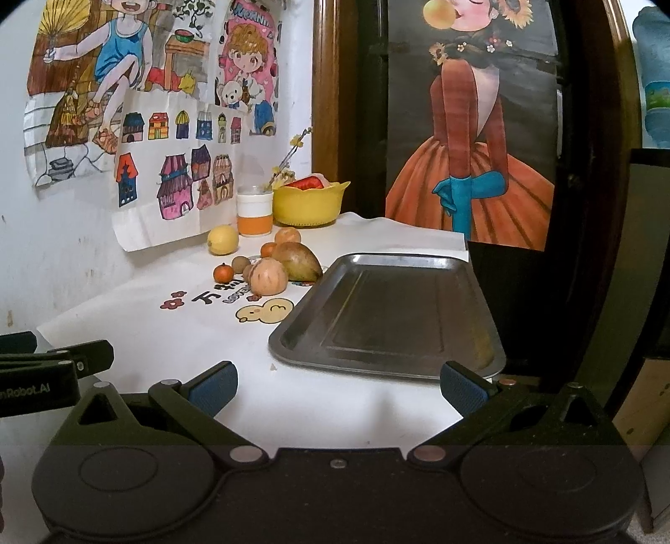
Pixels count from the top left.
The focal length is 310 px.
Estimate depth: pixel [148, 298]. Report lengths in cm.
36.3
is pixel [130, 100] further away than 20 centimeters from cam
yes
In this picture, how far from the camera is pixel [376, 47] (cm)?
82.8
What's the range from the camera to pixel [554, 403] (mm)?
66
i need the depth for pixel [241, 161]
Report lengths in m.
0.646
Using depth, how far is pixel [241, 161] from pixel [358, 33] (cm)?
67.1
